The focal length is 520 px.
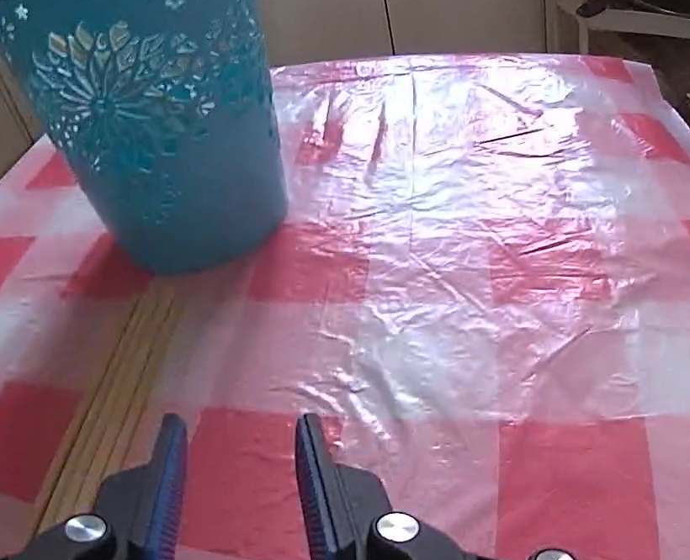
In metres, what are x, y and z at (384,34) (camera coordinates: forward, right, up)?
(1.089, 0.111, 0.555)

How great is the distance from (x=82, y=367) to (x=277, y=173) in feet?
0.435

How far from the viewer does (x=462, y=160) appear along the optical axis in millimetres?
288

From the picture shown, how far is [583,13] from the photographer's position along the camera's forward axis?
0.715m

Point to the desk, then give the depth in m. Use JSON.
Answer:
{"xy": [521, 281], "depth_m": 0.214}

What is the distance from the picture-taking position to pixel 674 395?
0.160 m

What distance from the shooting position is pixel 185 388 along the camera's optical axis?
195mm

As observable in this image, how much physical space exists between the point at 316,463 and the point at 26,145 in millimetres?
1621

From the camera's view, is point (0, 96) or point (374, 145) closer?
point (374, 145)

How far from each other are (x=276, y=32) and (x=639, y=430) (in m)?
1.162

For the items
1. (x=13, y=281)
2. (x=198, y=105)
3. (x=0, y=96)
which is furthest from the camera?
(x=0, y=96)

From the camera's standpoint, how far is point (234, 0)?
7.11 inches

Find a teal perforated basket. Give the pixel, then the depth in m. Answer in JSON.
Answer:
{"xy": [159, 104], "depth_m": 0.183}

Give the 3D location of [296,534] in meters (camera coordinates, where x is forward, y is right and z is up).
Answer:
(0.147, -0.013, -0.079)

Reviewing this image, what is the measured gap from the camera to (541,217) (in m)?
0.243

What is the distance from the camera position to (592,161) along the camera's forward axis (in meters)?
0.270

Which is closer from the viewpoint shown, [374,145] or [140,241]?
[140,241]

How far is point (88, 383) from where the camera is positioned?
7.89 inches

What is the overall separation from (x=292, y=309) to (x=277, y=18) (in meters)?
1.060
